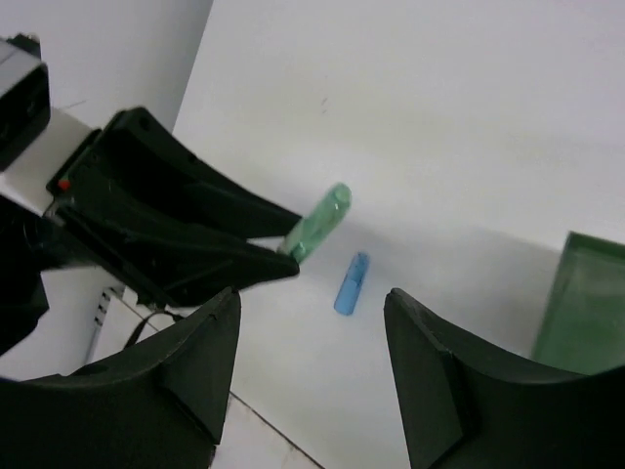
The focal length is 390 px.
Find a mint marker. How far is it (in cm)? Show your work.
Pixel: (320, 223)
Endpoints: (308, 215), (328, 234)
Size in the image = sqrt((328 - 308)**2 + (234 - 215)**2) = 28 px
Real size ~ 1.5 cm
Depth = focal length * real size / size in the image = 390 * 1.5 / 28 = 20.9 cm
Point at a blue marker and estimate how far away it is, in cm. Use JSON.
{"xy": [352, 281], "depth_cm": 51.0}
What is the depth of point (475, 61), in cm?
46.5
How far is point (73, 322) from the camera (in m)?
0.840
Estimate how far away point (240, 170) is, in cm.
66.2
